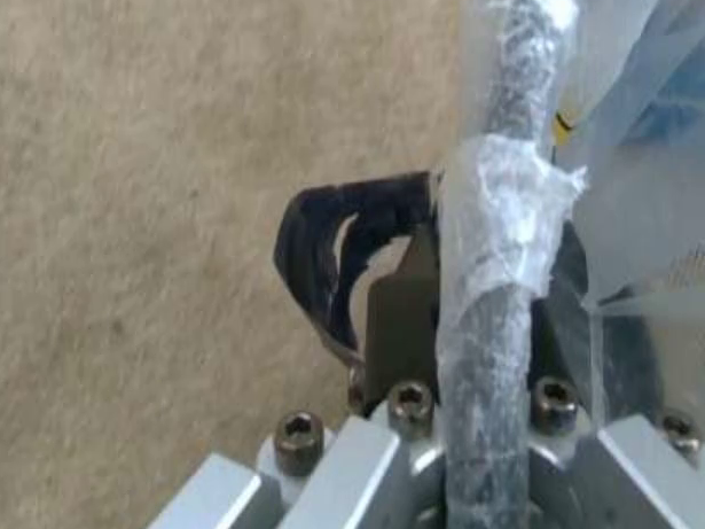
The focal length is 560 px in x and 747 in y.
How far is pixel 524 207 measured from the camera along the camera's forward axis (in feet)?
0.301

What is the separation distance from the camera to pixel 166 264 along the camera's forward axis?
1.195ft

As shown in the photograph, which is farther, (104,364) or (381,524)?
(104,364)

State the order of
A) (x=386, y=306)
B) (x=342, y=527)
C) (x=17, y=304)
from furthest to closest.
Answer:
(x=17, y=304)
(x=386, y=306)
(x=342, y=527)

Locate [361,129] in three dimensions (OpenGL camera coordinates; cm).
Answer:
(0.8, 7.4, -40.7)

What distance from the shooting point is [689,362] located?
0.250 m

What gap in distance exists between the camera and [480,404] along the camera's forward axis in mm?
91

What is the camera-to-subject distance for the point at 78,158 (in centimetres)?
36.5

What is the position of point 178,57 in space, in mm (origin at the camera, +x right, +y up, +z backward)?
(-118, 106, -390)

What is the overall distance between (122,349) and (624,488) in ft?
1.073

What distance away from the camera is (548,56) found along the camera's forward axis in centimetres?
9.4

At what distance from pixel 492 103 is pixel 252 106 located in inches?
12.54

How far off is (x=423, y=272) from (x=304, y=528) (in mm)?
66

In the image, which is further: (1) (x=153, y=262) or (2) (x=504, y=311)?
(1) (x=153, y=262)

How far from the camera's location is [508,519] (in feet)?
0.292

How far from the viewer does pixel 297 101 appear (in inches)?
15.78

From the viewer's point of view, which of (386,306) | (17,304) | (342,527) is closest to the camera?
(342,527)

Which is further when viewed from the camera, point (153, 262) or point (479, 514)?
point (153, 262)

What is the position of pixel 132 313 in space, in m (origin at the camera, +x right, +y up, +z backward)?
(-0.136, -0.023, -0.355)

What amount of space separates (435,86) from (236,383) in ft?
0.723

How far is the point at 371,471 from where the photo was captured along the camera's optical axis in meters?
0.082

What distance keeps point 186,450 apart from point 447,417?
0.937ft
